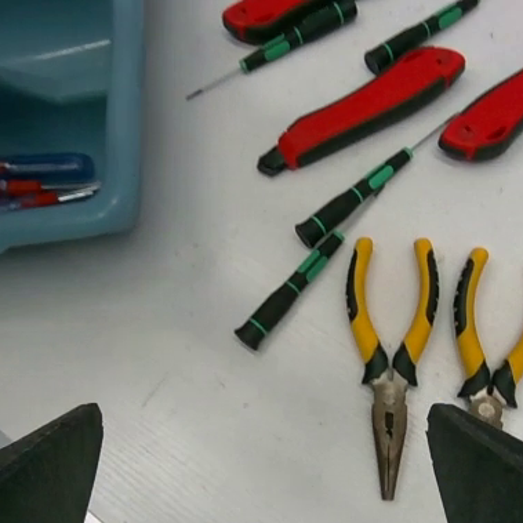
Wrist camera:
[request] Distance of the red handle located at [485, 130] from the lens, in cm? Return JSON.
[reply] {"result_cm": 35.7}
[request] How far are the gripper fingertips from the black-green screwdriver located at [312, 26], in cm? Return JSON.
[reply] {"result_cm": 37.4}
[request] I'm aiming for the red handle located at [485, 130]: left or right from here? Return JSON.
[reply] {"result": "right"}
